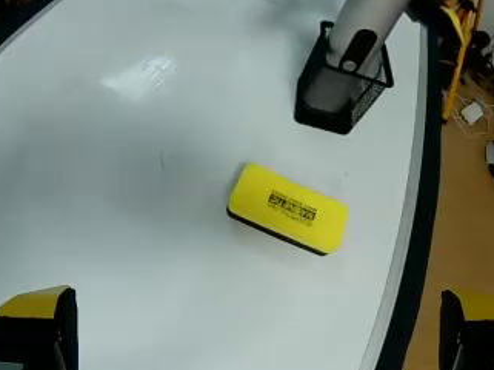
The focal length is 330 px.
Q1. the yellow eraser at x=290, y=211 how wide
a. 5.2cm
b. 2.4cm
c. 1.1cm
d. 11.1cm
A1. a

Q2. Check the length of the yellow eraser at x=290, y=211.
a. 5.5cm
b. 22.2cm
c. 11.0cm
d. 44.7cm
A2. c

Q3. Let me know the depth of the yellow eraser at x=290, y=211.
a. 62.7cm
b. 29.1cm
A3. b

